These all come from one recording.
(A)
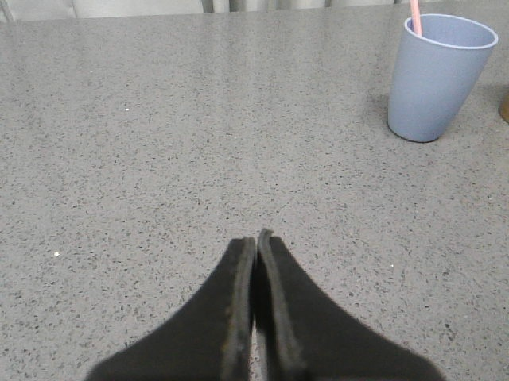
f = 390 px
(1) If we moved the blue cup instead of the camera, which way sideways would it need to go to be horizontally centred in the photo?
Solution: left
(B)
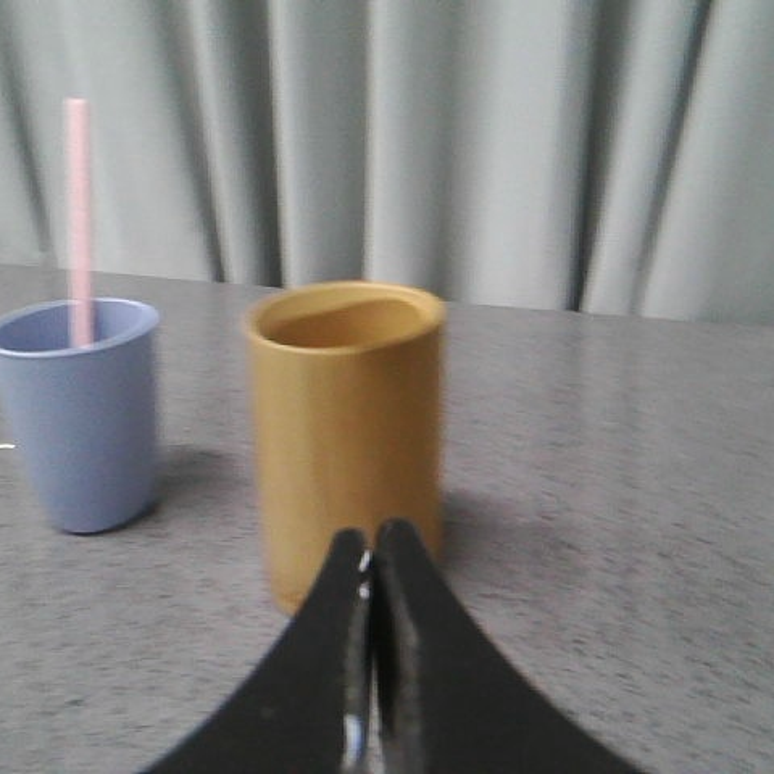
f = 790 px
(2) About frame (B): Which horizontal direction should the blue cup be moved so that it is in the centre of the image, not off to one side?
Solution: right
